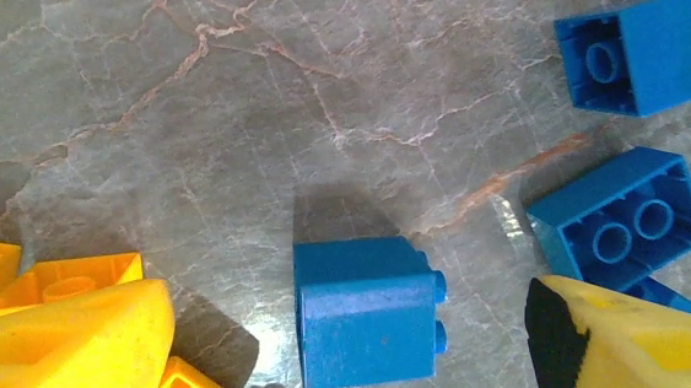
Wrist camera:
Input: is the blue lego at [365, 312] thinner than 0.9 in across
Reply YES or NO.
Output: NO
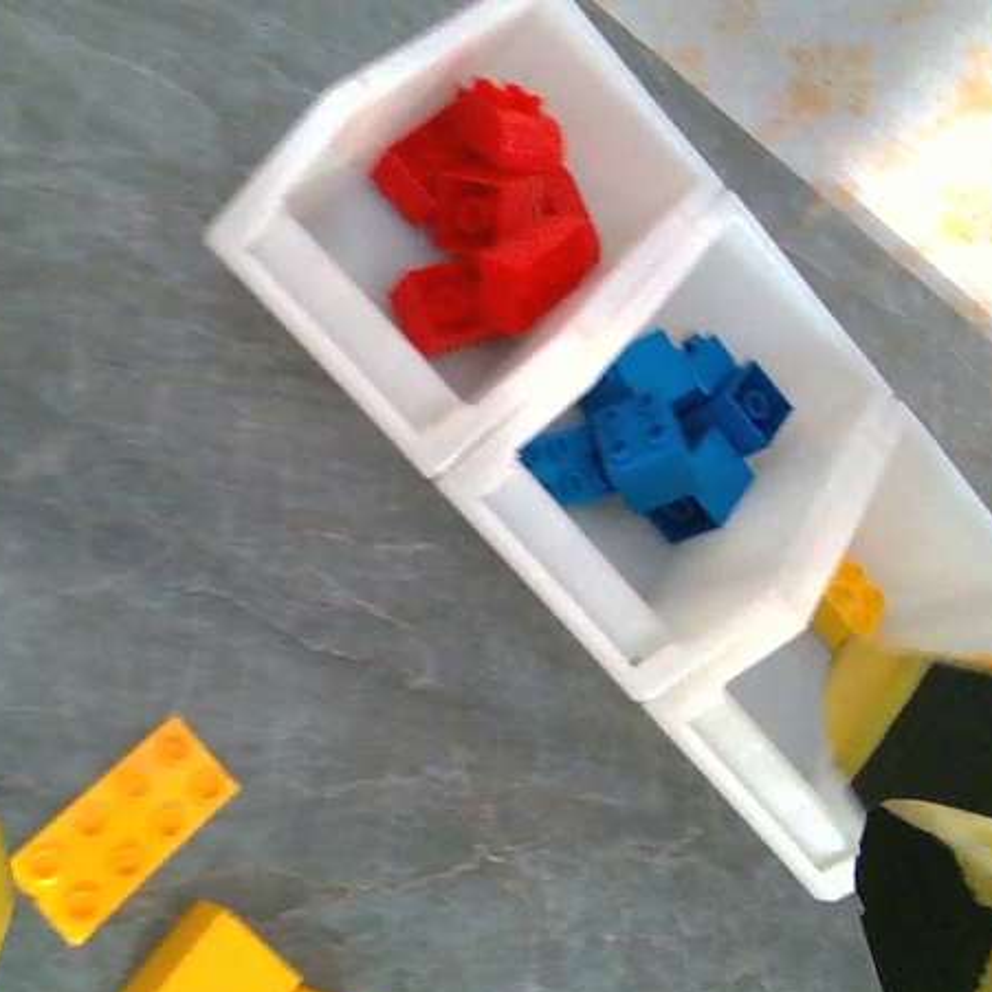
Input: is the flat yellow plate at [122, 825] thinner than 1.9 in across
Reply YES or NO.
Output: YES
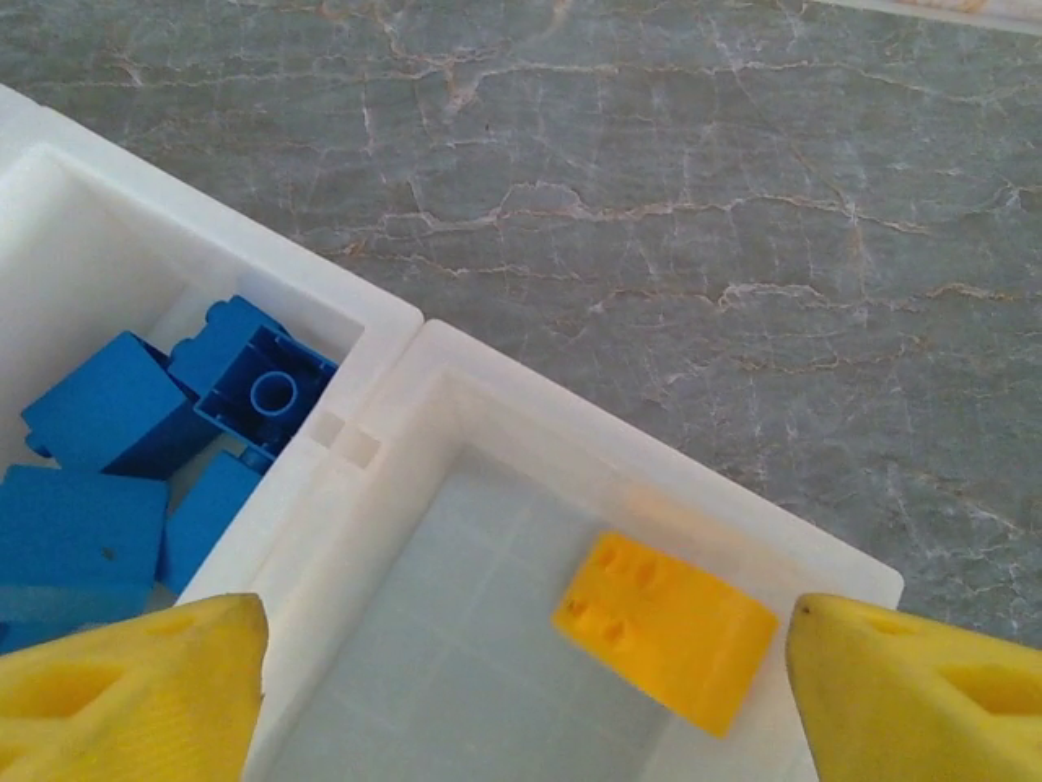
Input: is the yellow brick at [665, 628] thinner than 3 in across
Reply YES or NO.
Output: YES
